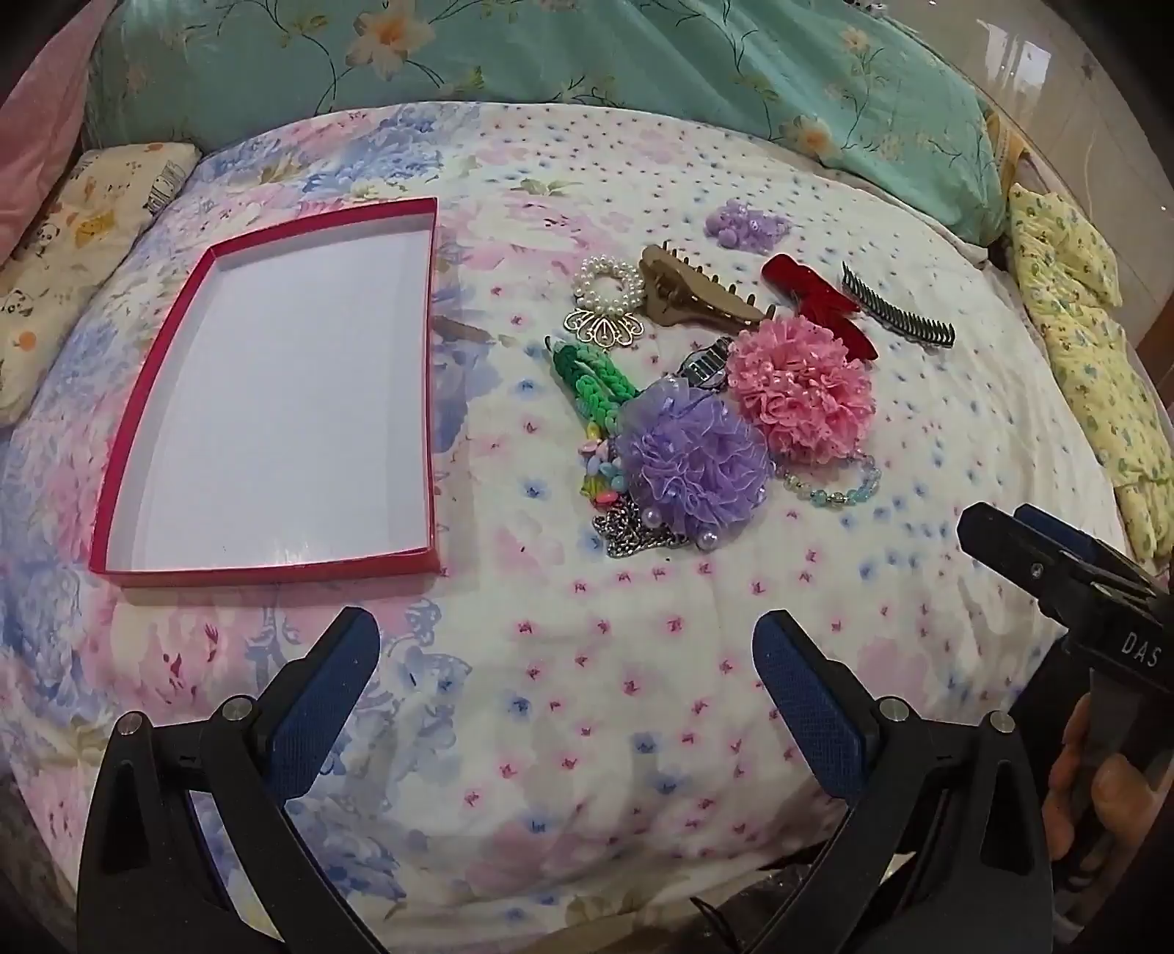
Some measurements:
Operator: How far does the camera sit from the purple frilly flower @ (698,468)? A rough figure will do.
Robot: 21cm
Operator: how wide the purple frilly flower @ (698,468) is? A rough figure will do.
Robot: 8cm
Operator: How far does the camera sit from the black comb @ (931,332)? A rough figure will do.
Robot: 30cm
